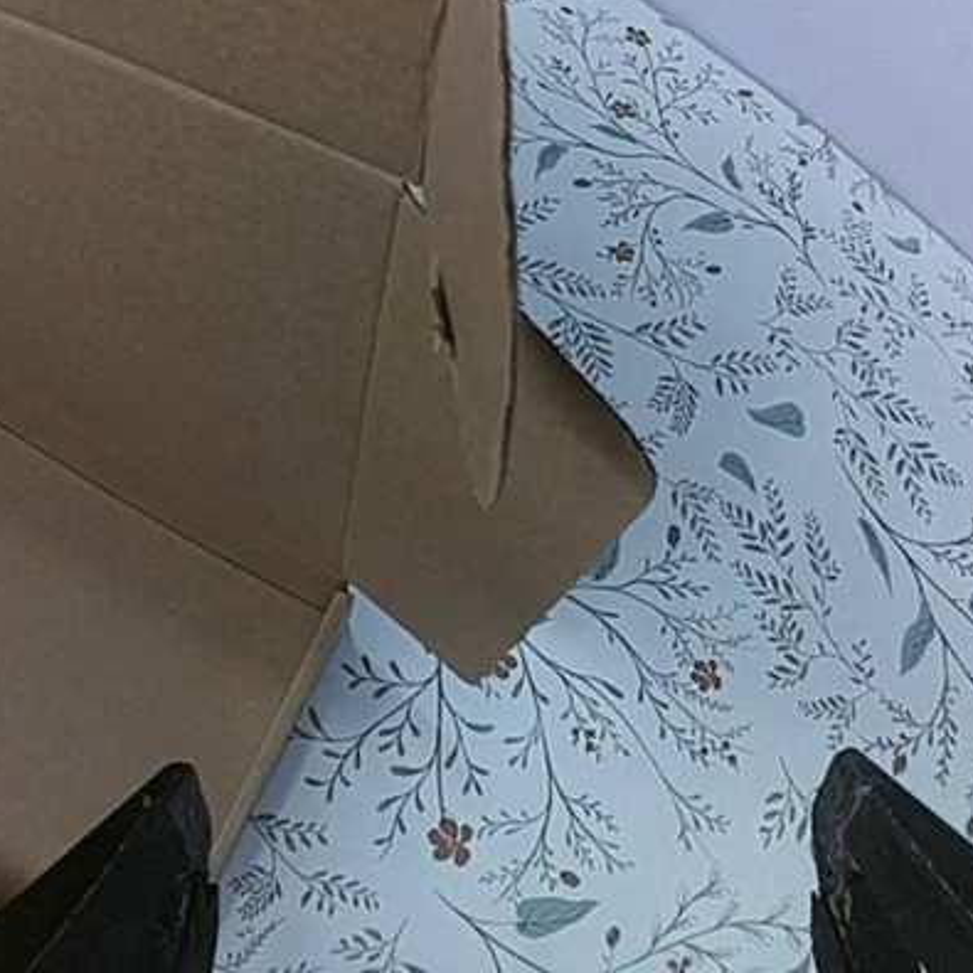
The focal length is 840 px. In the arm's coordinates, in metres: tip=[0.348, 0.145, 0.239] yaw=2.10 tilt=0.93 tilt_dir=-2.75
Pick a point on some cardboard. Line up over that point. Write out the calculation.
Cardboard: at (99, 67)
Spot straight below the gripper: (410, 794)
Offset right in the image ~ -0.071 m
Offset up in the image ~ 0.112 m
Image right, in the arm's axes = (cos(yaw), sin(yaw)) = (cos(2.10), sin(2.10)) = (-0.505, 0.863)
Image up, in the arm's axes = (-sin(yaw), cos(yaw)) = (-0.863, -0.505)
Move = offset right * image right + offset up * image up = -0.071 * (-0.505, 0.863) + 0.112 * (-0.863, -0.505) = (-0.061, -0.118) m
Goal = tip + move = (0.348, 0.145) + (-0.061, -0.118) = (0.287, 0.027) m
Length of the move = sqrt((-0.061)**2 + (-0.118)**2) = 0.133 m
Lined up before moving (within 0.02 m)? 0.133 >= 0.02, so no
